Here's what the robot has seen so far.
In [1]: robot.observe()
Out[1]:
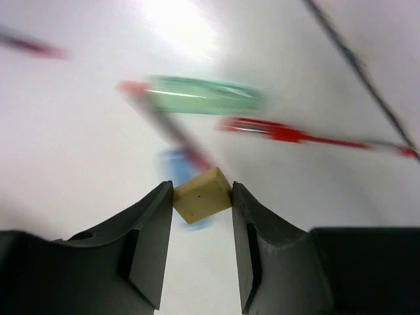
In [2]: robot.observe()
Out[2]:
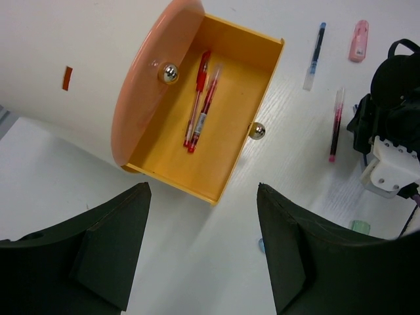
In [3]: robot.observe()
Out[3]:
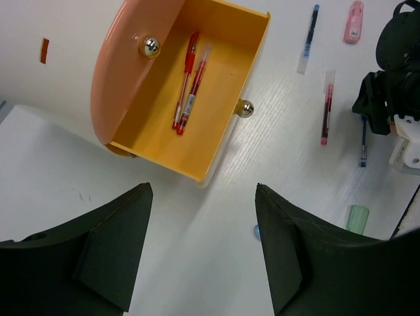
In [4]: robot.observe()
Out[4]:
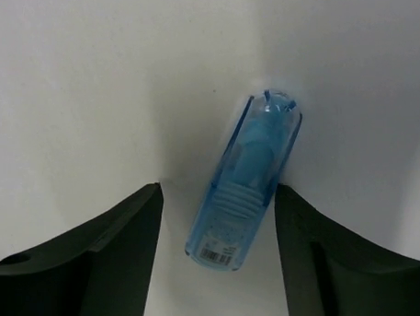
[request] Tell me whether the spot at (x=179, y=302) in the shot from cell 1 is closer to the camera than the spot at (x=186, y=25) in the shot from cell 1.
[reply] no
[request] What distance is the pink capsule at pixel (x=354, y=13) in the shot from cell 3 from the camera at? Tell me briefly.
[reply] Roughly 0.484 m from the viewpoint.
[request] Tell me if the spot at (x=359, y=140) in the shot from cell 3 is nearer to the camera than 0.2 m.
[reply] no
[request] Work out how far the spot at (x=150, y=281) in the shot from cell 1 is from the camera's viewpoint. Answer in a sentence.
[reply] It's 0.090 m away.
